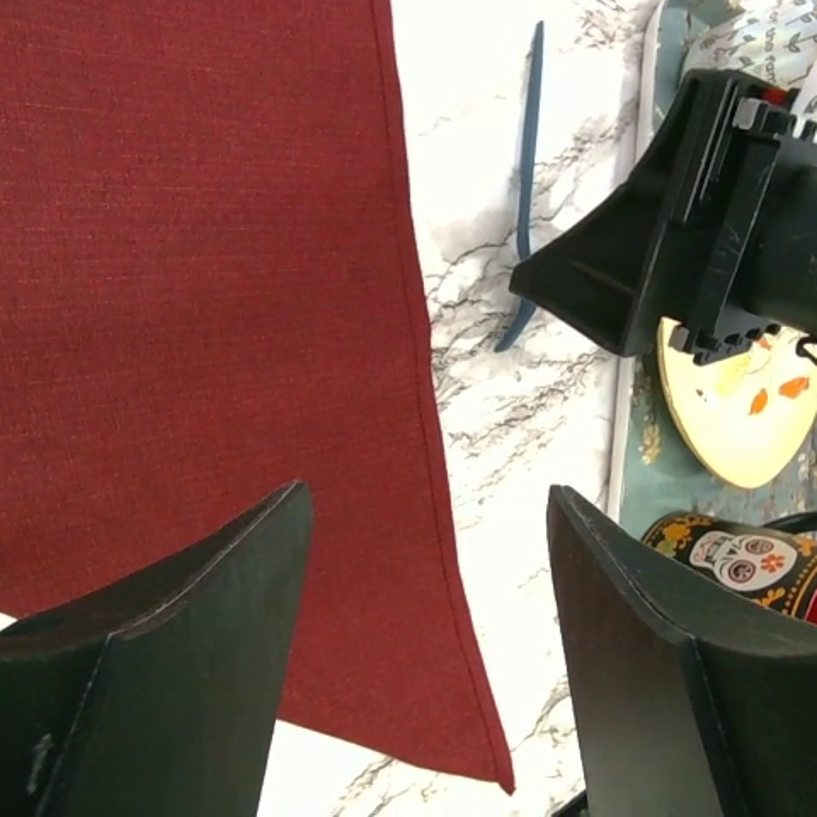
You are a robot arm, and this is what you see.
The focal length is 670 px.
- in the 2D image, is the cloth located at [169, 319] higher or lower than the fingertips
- Higher.
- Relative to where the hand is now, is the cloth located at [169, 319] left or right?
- Left.
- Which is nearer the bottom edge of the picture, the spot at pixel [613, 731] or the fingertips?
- The spot at pixel [613, 731].
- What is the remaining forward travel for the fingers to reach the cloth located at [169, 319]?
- 11.0 centimetres.
